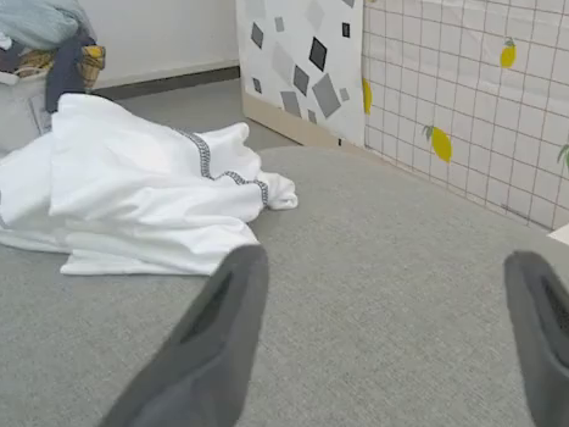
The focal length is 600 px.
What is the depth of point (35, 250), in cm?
43.4
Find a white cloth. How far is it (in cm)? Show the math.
Location: (129, 194)
Edges: (130, 272), (157, 125)
Span in the image = √((157 − 130)² + (272 − 125)²) = 149 px
Real span ≈ 10.1 cm
Depth = focal length × real span / span in the image = 600 × 10.1 / 149 = 40.7 cm
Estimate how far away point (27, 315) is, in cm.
36.4
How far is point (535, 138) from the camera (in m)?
1.026
